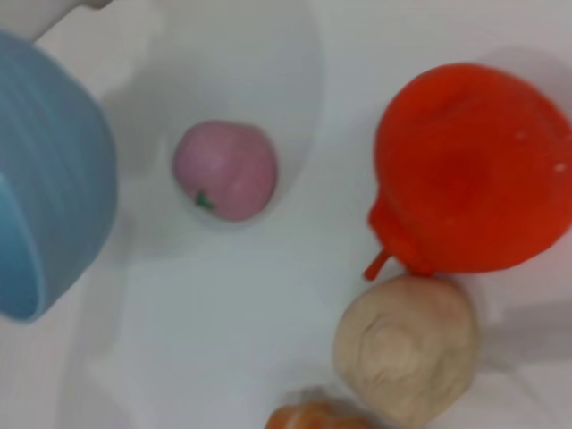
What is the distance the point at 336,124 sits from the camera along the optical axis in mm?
304

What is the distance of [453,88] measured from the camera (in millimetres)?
206

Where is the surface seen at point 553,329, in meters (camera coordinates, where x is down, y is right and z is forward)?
(0.046, 0.105, 0.220)

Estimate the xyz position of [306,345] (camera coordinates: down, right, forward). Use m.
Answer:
(0.073, 0.008, 0.307)

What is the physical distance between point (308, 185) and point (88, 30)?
1.055 ft

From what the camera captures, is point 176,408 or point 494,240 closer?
point 494,240

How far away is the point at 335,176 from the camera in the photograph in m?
0.302

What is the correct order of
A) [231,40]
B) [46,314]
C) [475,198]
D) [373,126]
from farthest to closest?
[46,314], [231,40], [373,126], [475,198]

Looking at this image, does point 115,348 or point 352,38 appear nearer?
point 352,38

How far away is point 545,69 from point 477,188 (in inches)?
2.94

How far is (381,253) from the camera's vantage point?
25.6 cm

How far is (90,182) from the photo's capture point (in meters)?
0.256

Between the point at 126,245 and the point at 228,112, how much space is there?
150 millimetres

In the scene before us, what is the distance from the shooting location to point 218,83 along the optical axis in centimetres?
37.8

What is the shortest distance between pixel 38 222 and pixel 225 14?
215mm

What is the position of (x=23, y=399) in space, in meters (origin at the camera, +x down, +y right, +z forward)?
(0.184, -0.269, 0.548)

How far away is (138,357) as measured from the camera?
0.418m

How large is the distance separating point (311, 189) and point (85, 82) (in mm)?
302

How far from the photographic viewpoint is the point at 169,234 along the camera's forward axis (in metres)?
0.403

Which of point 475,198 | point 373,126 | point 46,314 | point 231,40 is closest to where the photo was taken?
point 475,198

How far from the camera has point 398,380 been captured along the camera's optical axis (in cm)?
21.6

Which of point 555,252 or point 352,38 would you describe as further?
point 352,38

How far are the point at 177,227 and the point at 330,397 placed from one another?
17.3cm
